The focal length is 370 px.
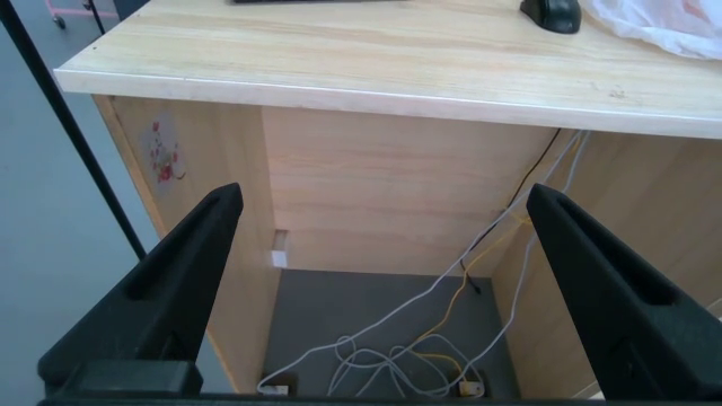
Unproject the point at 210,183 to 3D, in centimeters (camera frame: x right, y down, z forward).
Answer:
(-22.7, -4.1, 57.0)

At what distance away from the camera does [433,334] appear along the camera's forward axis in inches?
46.50

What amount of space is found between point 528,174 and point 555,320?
389 mm

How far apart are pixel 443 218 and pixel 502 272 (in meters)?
0.309

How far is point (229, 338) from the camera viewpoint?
71.3cm

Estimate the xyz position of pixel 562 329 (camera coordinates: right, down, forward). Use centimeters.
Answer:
(51.7, 30.3, 92.8)

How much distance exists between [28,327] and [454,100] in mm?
1409

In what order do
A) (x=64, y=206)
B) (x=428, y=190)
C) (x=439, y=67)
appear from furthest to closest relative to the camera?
(x=64, y=206), (x=428, y=190), (x=439, y=67)

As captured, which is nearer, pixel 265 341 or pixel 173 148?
pixel 173 148

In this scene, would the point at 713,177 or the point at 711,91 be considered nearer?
the point at 711,91

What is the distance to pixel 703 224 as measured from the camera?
1.953 feet

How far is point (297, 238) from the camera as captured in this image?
118.2 cm

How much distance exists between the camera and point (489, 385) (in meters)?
1.103

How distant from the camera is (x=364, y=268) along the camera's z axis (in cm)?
130.3

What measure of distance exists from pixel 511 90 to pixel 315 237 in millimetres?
927

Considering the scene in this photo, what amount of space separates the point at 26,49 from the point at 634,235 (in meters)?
1.176

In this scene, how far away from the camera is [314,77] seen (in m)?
0.304

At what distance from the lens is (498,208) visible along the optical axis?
1.082 metres

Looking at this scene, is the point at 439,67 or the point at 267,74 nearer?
the point at 267,74

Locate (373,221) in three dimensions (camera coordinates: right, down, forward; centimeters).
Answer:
(4.8, 3.6, 112.3)

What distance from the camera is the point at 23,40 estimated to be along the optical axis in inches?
25.00

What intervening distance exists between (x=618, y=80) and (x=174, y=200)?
501 millimetres

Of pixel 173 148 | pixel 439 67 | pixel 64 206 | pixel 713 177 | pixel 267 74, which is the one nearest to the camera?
pixel 267 74
